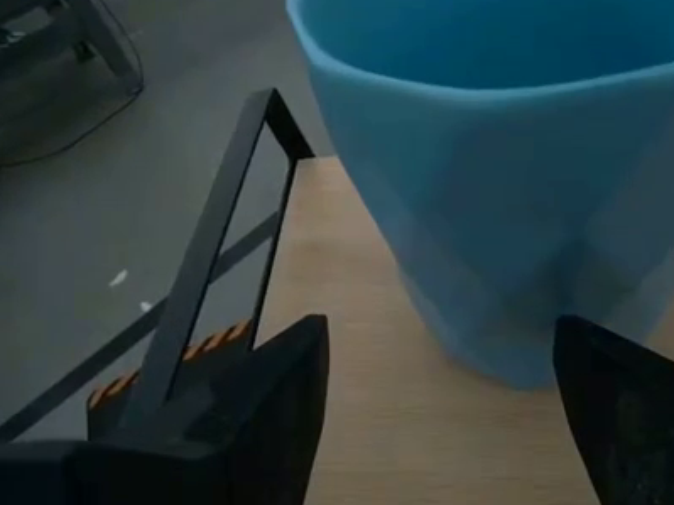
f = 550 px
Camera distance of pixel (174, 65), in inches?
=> 97.2 in.
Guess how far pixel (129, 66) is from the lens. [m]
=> 2.514 m.
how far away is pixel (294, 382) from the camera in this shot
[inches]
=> 3.2 in.
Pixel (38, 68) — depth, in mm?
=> 2730 mm.
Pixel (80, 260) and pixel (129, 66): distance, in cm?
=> 114.2 cm.
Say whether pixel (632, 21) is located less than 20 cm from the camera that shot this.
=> Yes.
